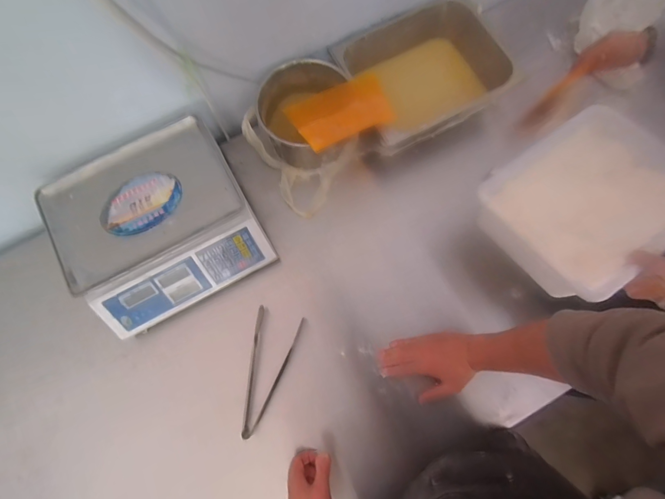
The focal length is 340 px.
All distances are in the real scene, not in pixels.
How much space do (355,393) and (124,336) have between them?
1.569ft

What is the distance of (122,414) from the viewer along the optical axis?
0.662 metres

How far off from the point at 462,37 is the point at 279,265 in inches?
25.95

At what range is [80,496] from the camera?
63.3cm

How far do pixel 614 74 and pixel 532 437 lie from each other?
4.445 ft

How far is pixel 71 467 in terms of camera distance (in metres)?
0.646

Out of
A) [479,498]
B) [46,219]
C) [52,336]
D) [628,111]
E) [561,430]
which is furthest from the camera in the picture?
[561,430]

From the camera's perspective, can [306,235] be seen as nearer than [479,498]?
No

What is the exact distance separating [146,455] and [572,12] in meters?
1.384

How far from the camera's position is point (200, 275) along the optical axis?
2.113 feet

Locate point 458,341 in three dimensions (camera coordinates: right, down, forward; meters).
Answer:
(0.231, 0.169, 0.621)

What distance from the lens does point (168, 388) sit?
2.251ft

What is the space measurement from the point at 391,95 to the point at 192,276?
62.2 cm

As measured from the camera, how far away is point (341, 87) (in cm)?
67.7

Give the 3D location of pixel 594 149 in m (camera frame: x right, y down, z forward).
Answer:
(0.475, -0.183, 0.615)

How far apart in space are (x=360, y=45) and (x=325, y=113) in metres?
0.218

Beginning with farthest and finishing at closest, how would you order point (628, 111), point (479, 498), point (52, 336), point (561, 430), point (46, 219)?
point (561, 430), point (628, 111), point (52, 336), point (46, 219), point (479, 498)

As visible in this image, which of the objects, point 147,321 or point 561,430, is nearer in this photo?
point 147,321

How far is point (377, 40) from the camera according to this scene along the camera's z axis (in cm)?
75.8

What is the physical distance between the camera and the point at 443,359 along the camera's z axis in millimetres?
611

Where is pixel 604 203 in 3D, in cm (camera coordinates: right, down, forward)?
(46.9, -8.0, 58.3)

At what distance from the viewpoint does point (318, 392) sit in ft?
2.308

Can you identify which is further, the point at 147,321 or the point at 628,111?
the point at 628,111
